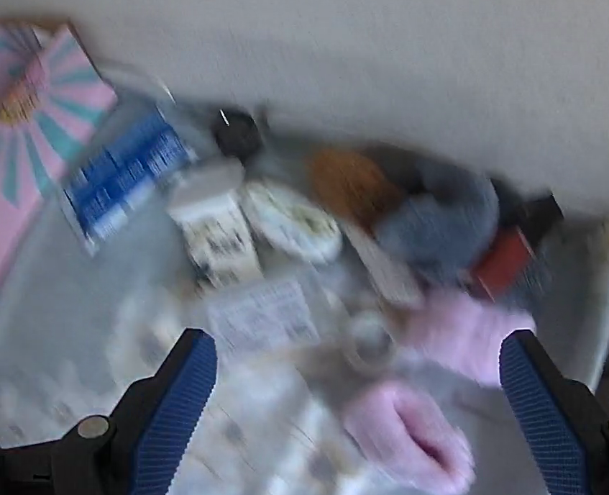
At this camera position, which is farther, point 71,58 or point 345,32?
point 71,58

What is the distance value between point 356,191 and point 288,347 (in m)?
0.110

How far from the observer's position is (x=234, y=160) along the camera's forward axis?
32.8cm

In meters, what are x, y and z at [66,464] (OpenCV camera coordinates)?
(-0.043, 0.039, 0.064)

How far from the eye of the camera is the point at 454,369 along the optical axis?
0.808 feet

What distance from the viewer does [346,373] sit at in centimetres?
28.1

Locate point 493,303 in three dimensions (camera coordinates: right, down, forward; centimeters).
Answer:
(11.0, 3.4, 24.1)

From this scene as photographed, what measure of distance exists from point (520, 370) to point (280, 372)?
21.3 centimetres

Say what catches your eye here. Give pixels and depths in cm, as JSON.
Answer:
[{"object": "pink fuzzy sock", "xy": [412, 431], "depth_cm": 22.6}]

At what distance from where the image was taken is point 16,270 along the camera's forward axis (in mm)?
344

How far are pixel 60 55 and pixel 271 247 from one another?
24.8 centimetres

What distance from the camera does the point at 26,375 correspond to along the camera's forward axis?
0.310 m

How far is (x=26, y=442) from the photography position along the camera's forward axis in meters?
0.287

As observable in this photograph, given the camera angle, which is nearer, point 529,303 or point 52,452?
point 52,452

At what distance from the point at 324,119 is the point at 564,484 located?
256 millimetres

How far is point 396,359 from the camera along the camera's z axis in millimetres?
281

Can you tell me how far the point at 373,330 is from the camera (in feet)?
0.944

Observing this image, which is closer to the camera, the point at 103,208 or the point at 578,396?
the point at 578,396
